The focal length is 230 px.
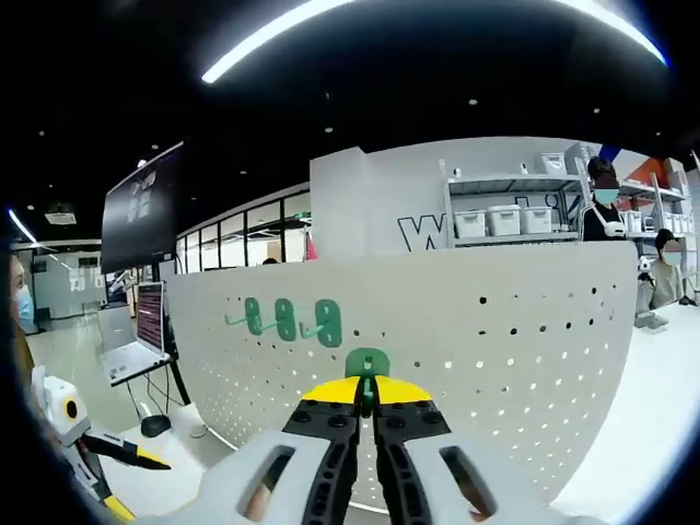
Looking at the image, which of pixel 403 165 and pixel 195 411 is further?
pixel 403 165

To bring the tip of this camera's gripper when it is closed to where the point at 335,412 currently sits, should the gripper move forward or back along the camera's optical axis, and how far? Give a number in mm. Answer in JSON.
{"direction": "back", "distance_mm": 58}

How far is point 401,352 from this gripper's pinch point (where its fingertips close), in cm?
5.7

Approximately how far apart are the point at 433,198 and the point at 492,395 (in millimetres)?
2608

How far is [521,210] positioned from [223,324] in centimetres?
226.1

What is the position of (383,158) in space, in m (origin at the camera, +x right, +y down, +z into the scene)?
(0.255, -1.404, 2.684)

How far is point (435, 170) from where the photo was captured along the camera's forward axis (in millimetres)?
2462

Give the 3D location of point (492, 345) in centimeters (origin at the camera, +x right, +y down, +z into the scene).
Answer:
(9.9, 5.8, 15.1)

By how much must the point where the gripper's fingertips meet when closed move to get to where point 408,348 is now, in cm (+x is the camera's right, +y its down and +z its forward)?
(2.5, 0.8, 4.9)

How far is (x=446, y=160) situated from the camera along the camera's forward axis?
2.406m

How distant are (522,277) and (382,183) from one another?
9.098 ft

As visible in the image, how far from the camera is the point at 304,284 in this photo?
21.0 centimetres

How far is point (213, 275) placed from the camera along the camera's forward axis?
270 mm

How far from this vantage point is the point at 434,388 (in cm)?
16.9

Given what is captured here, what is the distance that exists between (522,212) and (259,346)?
2.232 m

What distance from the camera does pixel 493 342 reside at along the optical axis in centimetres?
15.1

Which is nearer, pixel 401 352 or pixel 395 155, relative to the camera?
pixel 401 352

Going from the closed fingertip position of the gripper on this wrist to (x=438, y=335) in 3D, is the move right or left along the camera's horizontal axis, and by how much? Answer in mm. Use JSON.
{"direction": "right", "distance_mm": 46}

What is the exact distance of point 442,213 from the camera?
2.462 meters

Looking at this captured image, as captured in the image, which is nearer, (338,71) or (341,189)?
(338,71)

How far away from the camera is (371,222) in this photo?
2.772 meters

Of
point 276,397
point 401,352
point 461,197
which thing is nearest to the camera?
point 401,352

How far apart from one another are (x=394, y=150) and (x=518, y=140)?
5.379ft

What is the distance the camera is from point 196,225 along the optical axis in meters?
4.596

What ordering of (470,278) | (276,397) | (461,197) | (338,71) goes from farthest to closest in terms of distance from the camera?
1. (461,197)
2. (338,71)
3. (276,397)
4. (470,278)

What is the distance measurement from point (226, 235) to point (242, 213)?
65.7cm

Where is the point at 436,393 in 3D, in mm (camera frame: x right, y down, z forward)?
(62, 105, 169)
